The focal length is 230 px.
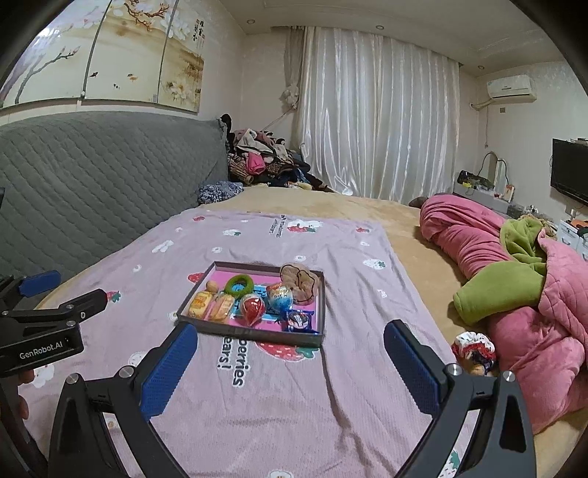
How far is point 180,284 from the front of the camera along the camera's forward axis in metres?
0.55

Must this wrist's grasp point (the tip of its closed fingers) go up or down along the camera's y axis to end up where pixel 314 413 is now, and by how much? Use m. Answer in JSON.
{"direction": "down", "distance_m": 0.191}

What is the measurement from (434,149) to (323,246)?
2711mm

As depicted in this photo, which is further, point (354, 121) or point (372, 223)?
point (354, 121)

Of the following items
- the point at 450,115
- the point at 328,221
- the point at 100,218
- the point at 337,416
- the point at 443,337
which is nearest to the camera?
the point at 337,416

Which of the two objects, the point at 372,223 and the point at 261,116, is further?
the point at 261,116

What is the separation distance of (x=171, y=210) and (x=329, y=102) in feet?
7.13

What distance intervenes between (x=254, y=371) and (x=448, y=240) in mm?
841

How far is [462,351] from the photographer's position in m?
0.34

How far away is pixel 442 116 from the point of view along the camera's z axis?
204.7 cm

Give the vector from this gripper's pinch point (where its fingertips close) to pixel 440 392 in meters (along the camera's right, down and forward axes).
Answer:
(0.050, 0.011, -0.074)

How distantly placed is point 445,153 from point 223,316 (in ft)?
10.68

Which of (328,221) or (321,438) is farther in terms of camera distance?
(328,221)

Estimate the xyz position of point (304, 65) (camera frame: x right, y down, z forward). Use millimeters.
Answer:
(142, -2325, 2003)

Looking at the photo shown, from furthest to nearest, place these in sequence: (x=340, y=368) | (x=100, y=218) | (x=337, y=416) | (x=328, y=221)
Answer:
(x=328, y=221) > (x=100, y=218) > (x=340, y=368) > (x=337, y=416)

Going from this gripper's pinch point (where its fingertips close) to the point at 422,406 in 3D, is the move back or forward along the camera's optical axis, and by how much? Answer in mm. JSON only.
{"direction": "back", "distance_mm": 67}

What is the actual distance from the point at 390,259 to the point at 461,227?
0.35 metres

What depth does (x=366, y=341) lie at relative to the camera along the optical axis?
0.41 meters

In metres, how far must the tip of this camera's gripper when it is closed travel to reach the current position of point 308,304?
0.39

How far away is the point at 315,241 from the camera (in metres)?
0.81

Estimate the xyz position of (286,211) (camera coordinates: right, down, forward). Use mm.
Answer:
(-33, -239, 1178)

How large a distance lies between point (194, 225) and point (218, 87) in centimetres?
184.4

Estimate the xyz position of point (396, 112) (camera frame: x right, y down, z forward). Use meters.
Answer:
(1.275, -1.772, 2.136)

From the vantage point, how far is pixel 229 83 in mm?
1947

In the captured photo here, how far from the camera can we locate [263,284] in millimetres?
578

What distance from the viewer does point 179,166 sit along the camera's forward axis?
1.13 metres

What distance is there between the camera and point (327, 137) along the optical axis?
2.34 meters
